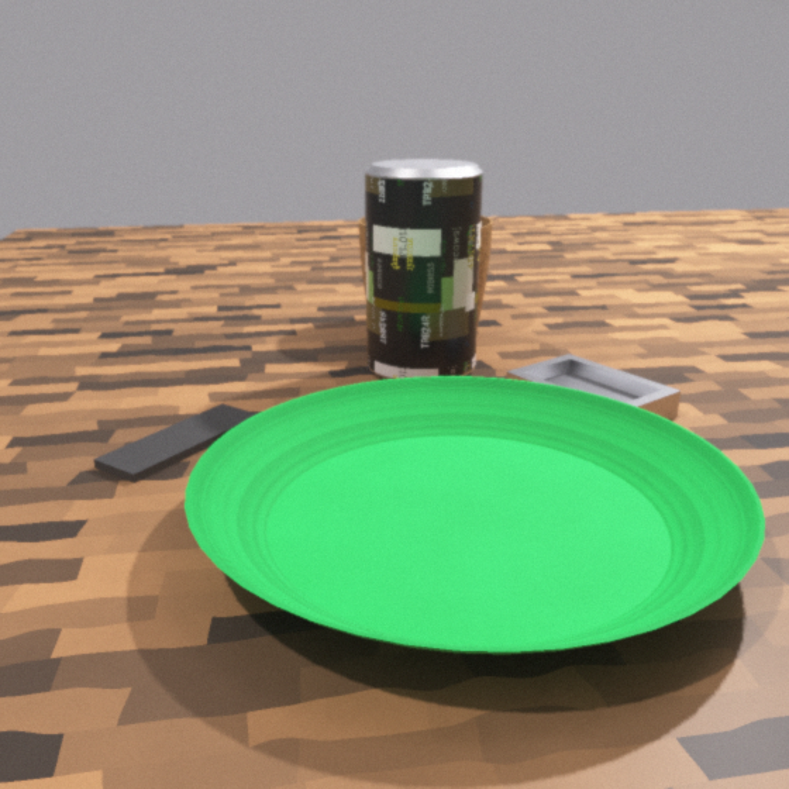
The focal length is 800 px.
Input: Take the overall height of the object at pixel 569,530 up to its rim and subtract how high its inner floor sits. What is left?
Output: 2.1 cm
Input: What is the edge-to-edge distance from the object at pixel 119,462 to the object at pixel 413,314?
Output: 8.5 cm
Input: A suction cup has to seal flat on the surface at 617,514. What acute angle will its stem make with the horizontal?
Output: 90 deg
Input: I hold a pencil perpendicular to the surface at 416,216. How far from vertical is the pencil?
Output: 90 deg
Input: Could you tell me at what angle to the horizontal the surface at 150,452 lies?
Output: 0 deg
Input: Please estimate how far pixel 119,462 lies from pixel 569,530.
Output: 20.0 cm
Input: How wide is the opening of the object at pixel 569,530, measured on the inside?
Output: 21.1 cm
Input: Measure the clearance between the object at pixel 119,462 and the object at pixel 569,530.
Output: 3.6 cm
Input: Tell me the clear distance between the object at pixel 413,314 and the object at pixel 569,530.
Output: 4.4 cm
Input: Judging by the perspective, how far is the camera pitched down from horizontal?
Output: 21 deg
